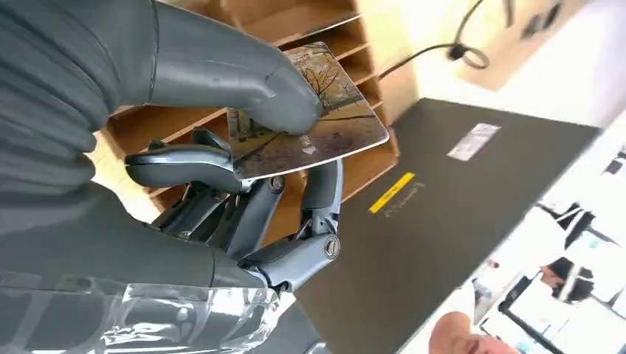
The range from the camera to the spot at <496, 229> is 0.345 m.
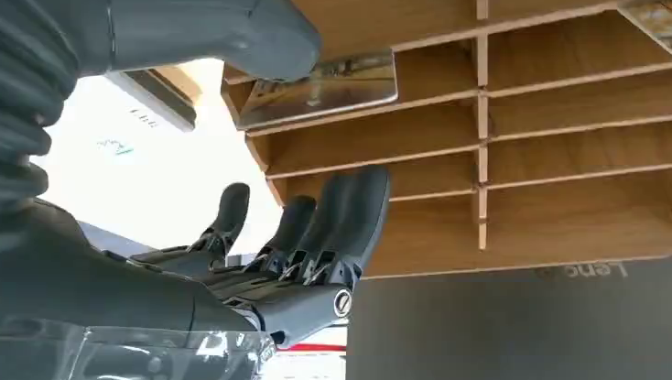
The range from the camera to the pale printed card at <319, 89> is 0.143 m.
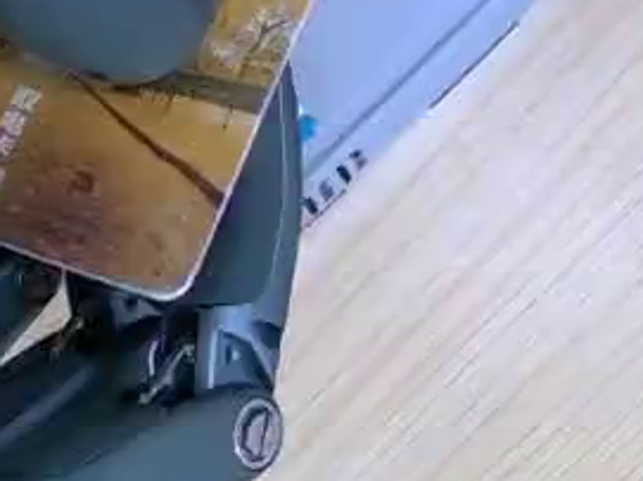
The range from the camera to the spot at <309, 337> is 0.201 m.
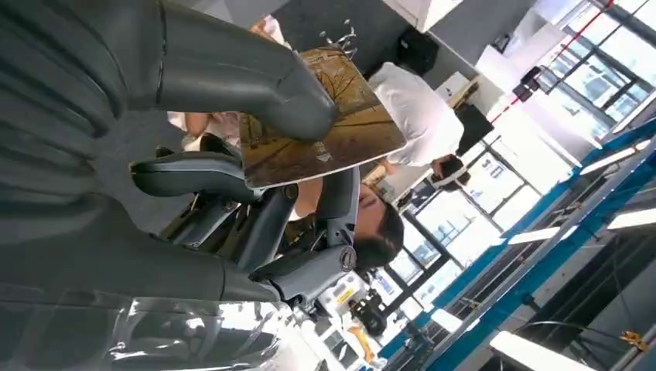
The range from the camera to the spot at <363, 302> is 2.059 m.
